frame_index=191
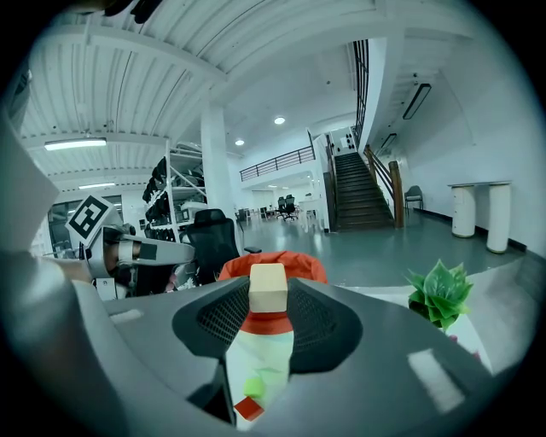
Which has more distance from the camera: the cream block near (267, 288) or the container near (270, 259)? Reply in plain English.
In this photo, of the container near (270, 259) and the cream block near (267, 288), the more distant one is the container.
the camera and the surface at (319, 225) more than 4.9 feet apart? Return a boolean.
True
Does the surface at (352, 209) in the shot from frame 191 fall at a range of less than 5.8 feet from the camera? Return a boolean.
False
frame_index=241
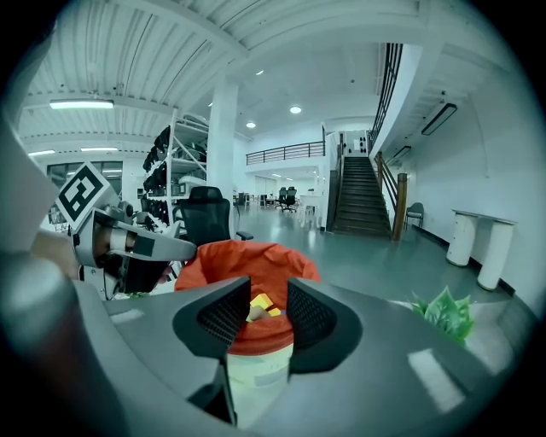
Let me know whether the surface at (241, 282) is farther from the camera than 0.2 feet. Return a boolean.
True
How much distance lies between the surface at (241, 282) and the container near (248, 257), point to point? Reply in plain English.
The Euclidean distance from the surface at (241, 282) to the container near (248, 257) measures 0.5 feet.
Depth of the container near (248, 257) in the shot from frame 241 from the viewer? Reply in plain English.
The distance between the lens and the container near (248, 257) in the shot from frame 241 is 0.8 feet.
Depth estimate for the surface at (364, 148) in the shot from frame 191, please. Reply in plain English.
The depth of the surface at (364, 148) in the shot from frame 191 is 10.7 feet.
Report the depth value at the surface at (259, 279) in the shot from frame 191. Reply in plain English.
Relative to the camera, the surface at (259, 279) in the shot from frame 191 sits at a depth of 0.4 feet.
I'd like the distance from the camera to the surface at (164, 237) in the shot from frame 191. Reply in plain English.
The camera sees the surface at (164, 237) in the shot from frame 191 at a depth of 4.4 feet.
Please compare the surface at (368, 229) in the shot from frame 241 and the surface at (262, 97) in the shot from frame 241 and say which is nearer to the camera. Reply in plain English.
Out of the surface at (368, 229) in the shot from frame 241 and the surface at (262, 97) in the shot from frame 241, closest to the camera is the surface at (368, 229) in the shot from frame 241.
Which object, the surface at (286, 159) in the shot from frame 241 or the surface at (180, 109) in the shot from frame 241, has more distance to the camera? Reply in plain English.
Of the surface at (286, 159) in the shot from frame 241 and the surface at (180, 109) in the shot from frame 241, the one farther from the camera is the surface at (286, 159) in the shot from frame 241.
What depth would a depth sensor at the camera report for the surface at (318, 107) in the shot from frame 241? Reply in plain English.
The distance between the lens and the surface at (318, 107) in the shot from frame 241 is 13.1 feet.
